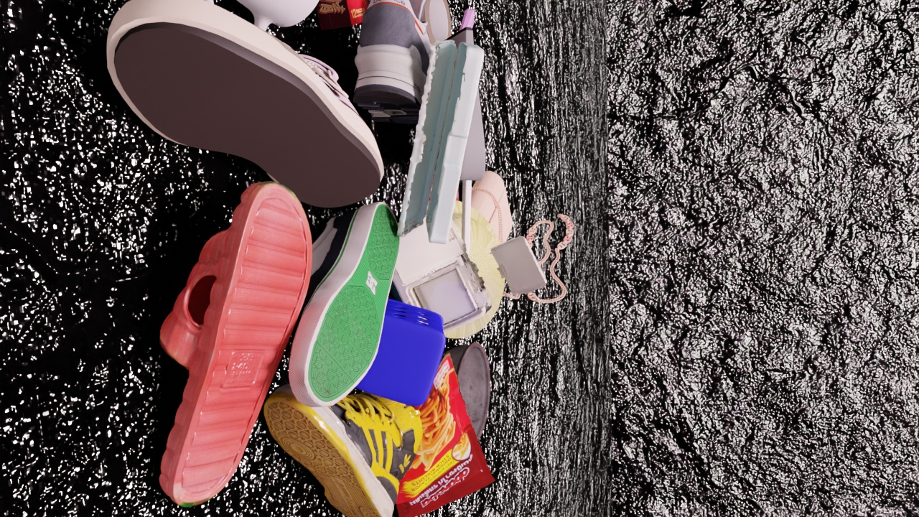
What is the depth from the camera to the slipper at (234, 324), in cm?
50.3
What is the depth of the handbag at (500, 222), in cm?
102.2
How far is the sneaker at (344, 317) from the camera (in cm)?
61.2
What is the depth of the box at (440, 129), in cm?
66.5
